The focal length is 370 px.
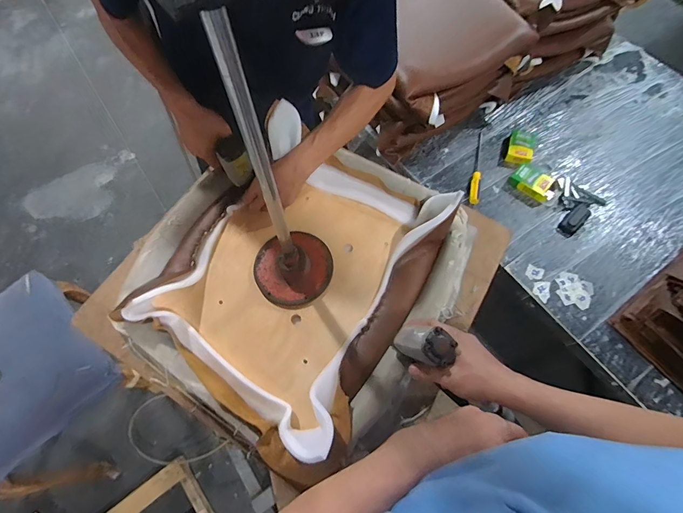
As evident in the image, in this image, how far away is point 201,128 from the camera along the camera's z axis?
658 mm

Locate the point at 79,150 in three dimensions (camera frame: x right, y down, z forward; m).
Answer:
(-1.547, -0.625, 2.208)

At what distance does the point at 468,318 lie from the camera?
70.6cm

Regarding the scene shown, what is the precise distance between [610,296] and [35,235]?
2.600 m

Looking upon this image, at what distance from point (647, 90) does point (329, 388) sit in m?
1.481

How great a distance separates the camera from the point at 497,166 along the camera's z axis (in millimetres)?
1191

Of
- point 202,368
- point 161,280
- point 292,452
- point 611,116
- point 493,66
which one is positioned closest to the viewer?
point 292,452

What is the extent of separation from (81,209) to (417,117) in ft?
6.437

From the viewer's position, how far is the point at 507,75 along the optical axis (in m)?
1.190

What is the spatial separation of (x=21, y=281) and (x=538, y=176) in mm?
1562

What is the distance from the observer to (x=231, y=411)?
1.895ft

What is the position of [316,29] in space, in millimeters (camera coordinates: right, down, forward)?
(-40, -372, 615)

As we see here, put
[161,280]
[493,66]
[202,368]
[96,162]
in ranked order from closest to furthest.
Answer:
[202,368], [161,280], [493,66], [96,162]

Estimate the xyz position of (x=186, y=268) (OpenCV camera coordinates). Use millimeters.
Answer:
(-291, 23, 706)

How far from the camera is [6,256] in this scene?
2.014 m

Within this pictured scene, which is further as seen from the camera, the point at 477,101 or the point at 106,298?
the point at 477,101

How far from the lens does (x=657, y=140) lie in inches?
47.02

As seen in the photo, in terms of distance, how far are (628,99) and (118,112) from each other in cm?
259.2

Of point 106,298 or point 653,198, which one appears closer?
point 106,298

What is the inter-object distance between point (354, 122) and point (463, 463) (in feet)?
1.903

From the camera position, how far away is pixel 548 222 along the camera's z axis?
3.589 ft

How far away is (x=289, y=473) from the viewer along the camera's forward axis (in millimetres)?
567

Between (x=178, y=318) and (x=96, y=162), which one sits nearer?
(x=178, y=318)
